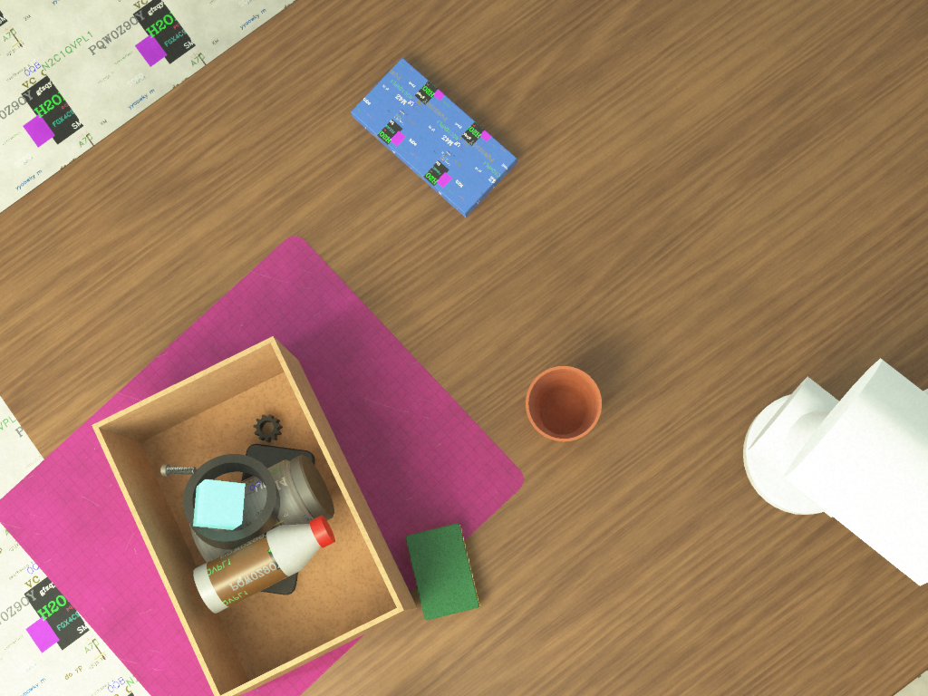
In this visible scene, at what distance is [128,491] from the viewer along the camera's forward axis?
1.566 meters

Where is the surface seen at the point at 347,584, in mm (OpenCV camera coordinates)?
(-125, 255, 1705)

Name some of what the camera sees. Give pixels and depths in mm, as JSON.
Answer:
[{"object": "bolt", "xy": [169, 469], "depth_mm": 1622}, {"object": "bottle", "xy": [260, 563], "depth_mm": 1565}]

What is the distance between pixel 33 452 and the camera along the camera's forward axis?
2.409 m

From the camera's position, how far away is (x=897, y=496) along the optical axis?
953 millimetres

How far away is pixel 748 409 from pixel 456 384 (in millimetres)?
318

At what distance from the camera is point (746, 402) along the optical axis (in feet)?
5.635

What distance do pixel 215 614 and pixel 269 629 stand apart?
0.199 feet

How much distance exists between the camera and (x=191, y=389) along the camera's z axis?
5.276ft

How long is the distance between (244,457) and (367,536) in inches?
6.68

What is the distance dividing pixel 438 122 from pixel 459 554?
0.475 meters

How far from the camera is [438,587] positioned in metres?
1.679

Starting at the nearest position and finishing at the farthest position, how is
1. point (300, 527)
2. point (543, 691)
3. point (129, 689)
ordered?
1. point (300, 527)
2. point (543, 691)
3. point (129, 689)

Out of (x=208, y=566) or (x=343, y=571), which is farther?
(x=343, y=571)

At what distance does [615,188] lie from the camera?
5.774ft

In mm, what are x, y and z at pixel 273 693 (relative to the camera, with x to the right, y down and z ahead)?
(-204, 369, 1694)

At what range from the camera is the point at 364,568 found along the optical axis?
170.7 centimetres

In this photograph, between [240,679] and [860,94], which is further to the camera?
[860,94]
